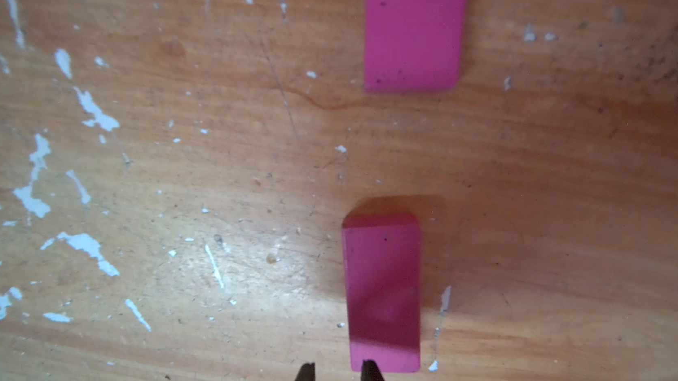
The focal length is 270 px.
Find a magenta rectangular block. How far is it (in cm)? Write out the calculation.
Location: (414, 18)
Endpoints: (365, 36), (460, 38)
Apparent span = √((460 − 365)² + (38 − 36)²) = 95 px
Actual span ≈ 2.8 cm
Distance = focal length × actual span / apparent span = 270 × 2.8 / 95 = 8.0 cm
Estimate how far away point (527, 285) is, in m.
0.115
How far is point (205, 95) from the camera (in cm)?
10.6
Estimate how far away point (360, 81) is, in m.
0.100
